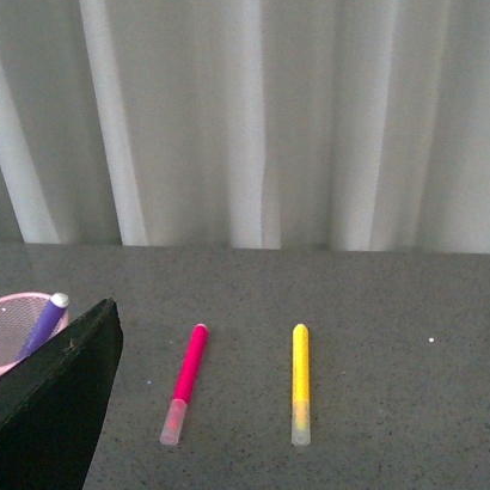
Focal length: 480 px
(1) If some code reports x(the pink pen at column 171, row 429) > x(the purple pen at column 57, row 304) for this photo, which way across the image, left or right, does its x-axis run?
Solution: right
(2) Reading the image line by line, starting at the top like a page of text, which of the purple pen at column 57, row 304 or the pink pen at column 171, row 429 comes later?
Solution: the pink pen
(3) If the robot kept only the left half of the image, would the pink pen at column 171, row 429 still be visible?
Solution: yes
(4) Scanning the photo from top to bottom, do you reach the purple pen at column 57, row 304 before the pink pen at column 171, row 429?
Solution: yes
